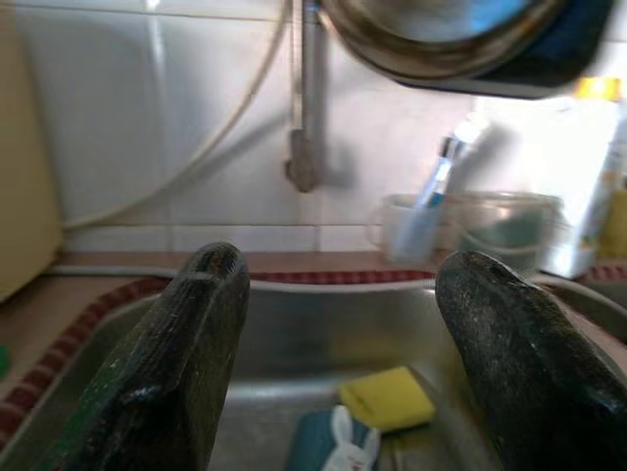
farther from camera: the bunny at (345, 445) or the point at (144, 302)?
The point at (144, 302) is further away.

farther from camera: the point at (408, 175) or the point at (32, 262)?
The point at (408, 175) is further away.

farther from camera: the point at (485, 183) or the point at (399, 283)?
The point at (485, 183) is further away.

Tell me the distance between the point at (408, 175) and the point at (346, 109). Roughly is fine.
I get 11 cm.

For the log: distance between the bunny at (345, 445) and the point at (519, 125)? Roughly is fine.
Straight line: 43 cm.

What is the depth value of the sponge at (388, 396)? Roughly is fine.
45 cm or so.

